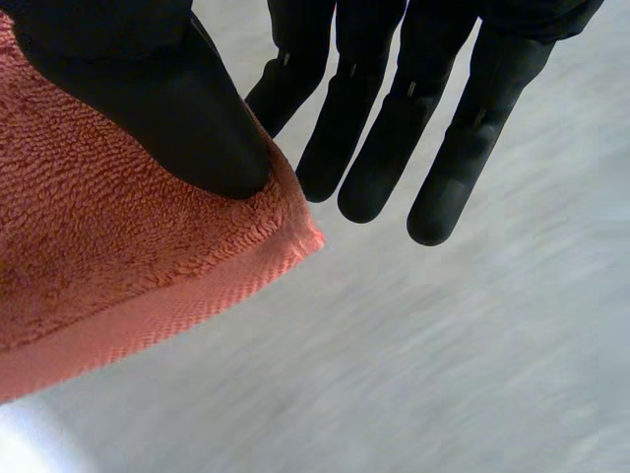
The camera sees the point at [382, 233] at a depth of 59.0 cm.
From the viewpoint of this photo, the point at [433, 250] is 61.5 cm away.
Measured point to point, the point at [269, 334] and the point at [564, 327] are 54.3 cm apart.
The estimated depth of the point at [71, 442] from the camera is 52.1 cm.
